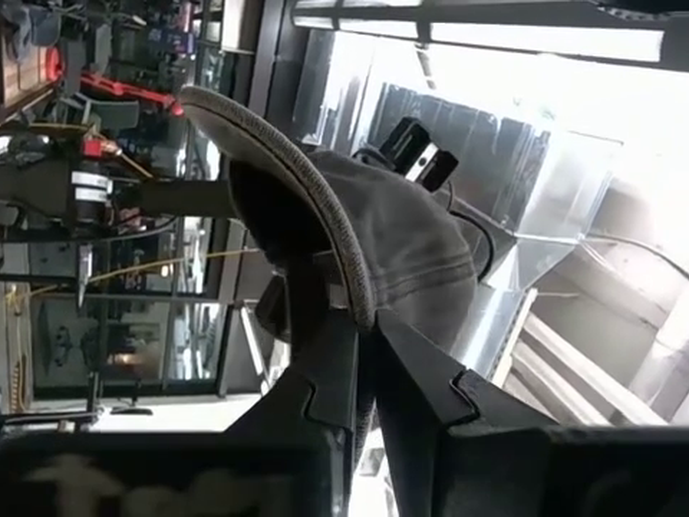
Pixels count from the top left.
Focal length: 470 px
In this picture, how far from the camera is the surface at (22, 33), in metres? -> roughly 1.448 m
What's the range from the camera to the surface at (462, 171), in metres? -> roughly 2.119 m
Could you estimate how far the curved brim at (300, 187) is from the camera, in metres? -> roughly 0.111 m
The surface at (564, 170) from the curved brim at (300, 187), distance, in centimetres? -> roughly 183.4 cm
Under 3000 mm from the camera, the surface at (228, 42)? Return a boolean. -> false
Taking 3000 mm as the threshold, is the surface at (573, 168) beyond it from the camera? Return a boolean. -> false
